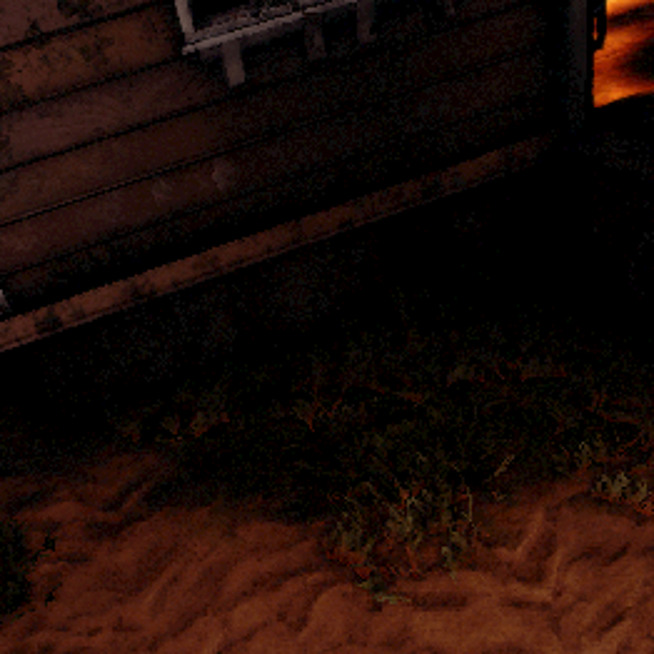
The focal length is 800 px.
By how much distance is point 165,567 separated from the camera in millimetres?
3261

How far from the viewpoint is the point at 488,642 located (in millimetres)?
2586

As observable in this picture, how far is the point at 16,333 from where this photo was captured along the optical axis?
12.9 feet

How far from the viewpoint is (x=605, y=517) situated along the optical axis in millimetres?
3040

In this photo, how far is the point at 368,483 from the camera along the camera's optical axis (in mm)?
3258

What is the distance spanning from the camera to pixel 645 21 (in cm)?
630

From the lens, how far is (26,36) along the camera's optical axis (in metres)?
3.64

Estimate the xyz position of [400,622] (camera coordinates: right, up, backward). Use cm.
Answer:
(27, -107, -272)

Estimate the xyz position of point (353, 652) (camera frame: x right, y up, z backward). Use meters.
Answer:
(0.09, -1.16, -2.65)

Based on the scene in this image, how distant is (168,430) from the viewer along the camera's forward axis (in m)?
4.18

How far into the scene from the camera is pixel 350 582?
2980 mm

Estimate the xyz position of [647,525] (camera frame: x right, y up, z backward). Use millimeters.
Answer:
(1249, -787, -3021)
